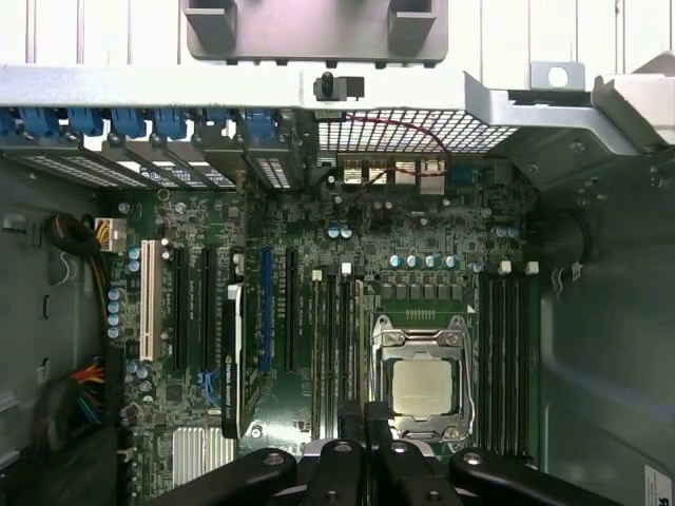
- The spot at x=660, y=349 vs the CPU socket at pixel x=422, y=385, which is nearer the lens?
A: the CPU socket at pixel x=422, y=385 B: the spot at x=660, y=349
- B: the spot at x=660, y=349
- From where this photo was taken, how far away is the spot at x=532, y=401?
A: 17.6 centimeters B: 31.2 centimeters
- B: 31.2 centimeters
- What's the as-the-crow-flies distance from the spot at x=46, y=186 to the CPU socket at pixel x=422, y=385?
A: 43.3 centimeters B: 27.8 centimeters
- B: 27.8 centimeters
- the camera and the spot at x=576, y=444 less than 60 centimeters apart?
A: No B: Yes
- B: Yes
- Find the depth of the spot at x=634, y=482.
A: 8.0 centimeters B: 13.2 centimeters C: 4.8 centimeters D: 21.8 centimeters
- D: 21.8 centimeters
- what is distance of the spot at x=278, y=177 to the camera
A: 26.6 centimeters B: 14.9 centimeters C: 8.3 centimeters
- A: 26.6 centimeters
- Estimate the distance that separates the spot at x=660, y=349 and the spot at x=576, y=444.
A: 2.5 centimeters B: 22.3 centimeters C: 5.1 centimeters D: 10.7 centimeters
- D: 10.7 centimeters
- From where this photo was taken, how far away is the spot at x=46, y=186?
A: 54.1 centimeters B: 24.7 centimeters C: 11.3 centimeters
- B: 24.7 centimeters
